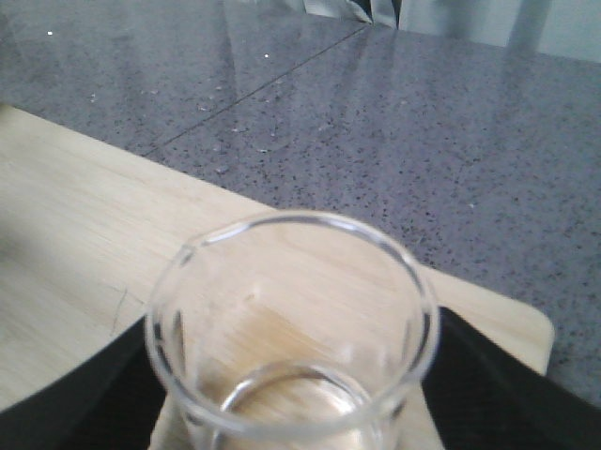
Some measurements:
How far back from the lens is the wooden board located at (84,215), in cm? 19.2
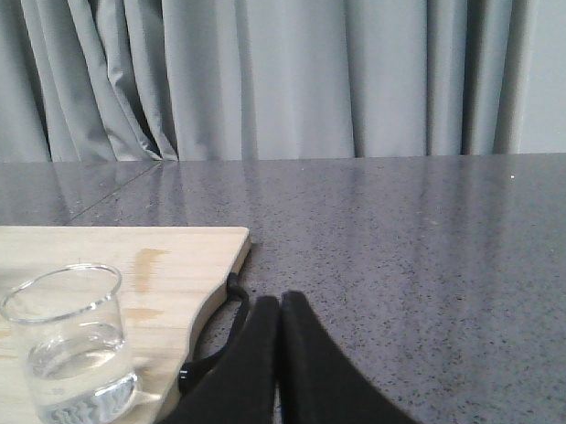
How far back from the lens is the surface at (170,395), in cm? 22.4
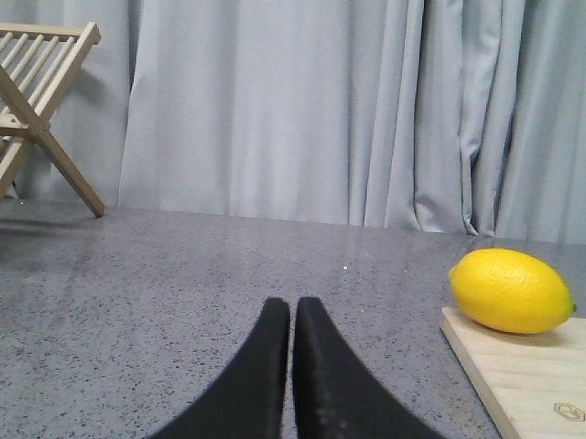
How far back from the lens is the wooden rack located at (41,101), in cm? 53.5
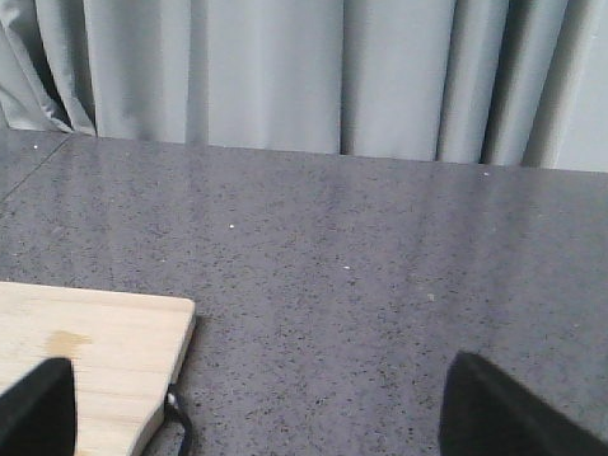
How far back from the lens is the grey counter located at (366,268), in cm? 52.1
